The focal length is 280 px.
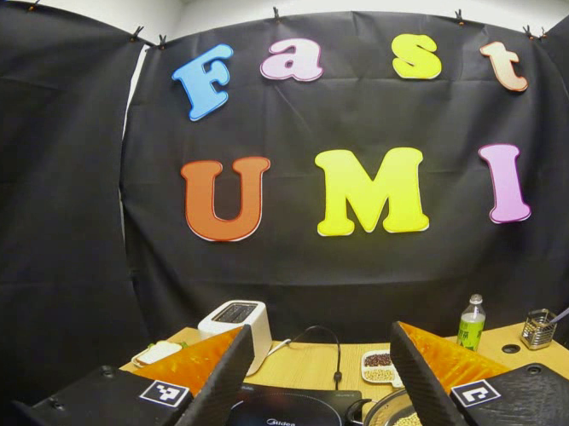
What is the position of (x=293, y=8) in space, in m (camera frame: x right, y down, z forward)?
(-0.012, -1.070, 0.918)

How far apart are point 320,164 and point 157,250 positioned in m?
0.661

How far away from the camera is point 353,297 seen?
782 mm

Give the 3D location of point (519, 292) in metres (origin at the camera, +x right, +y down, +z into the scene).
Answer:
(0.729, 0.297, 0.587)

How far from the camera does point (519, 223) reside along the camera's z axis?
25.04 inches

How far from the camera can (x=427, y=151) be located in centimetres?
76.6

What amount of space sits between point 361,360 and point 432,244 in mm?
446

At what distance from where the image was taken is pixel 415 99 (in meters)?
0.773

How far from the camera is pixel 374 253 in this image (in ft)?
2.582

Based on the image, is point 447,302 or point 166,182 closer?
point 447,302

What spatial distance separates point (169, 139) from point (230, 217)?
16.43 inches

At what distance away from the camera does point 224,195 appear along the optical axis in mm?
884

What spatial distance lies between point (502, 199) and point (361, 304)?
601 mm

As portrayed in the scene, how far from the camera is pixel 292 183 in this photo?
84.6 centimetres

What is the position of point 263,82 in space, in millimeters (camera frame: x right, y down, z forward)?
(-94, -531, 878)

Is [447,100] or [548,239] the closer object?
[548,239]

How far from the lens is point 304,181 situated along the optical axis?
2.758ft

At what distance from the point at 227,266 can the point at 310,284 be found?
280 mm

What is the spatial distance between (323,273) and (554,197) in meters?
0.842

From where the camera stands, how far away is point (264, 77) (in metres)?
0.878

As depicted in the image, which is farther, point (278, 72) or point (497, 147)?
point (278, 72)
